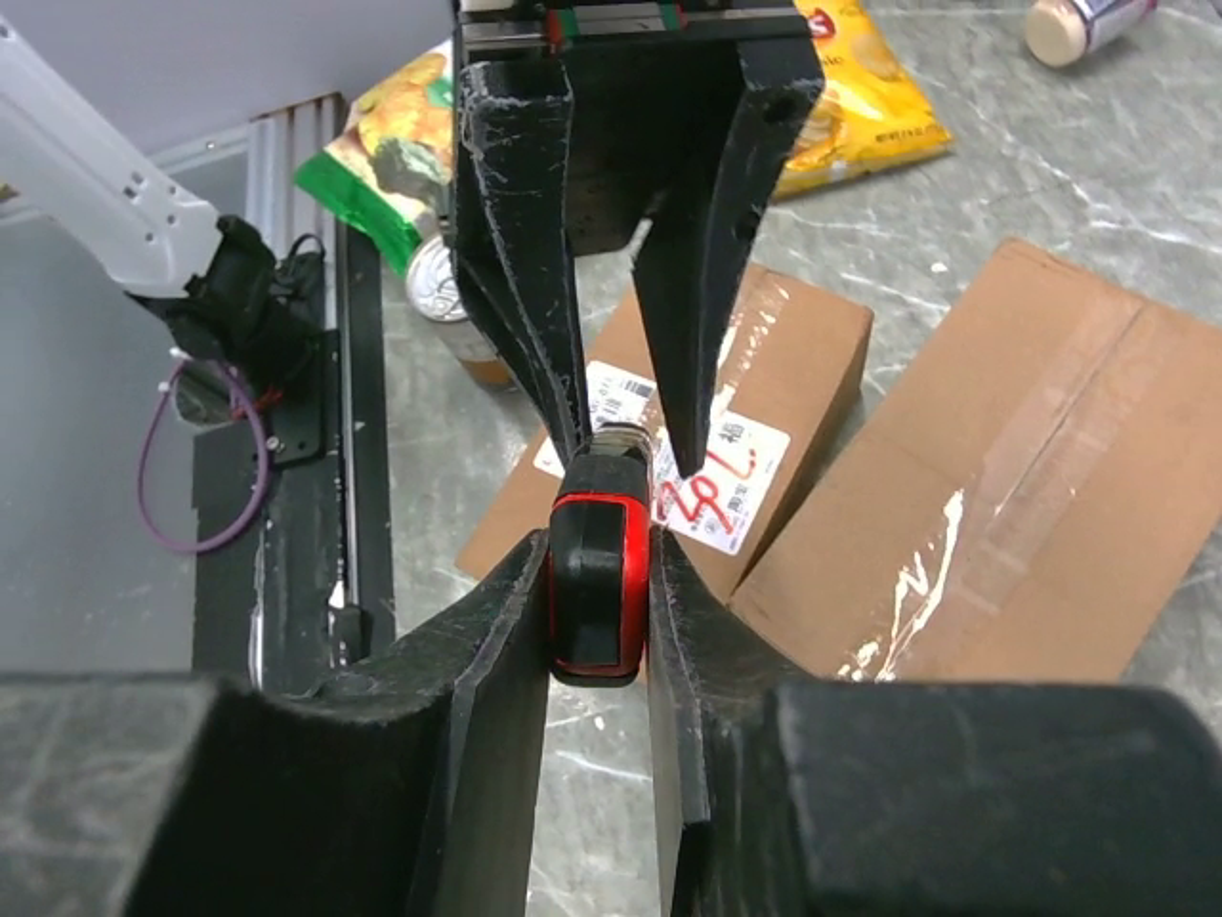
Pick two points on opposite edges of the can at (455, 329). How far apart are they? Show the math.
Actual span ≈ 10.9 cm
Endpoints: (416, 252), (485, 386)
Span in pixels = √((485 - 416)² + (386 - 252)²) = 151 px
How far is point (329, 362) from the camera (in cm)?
61.7
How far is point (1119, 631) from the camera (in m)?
0.34
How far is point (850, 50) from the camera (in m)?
0.59
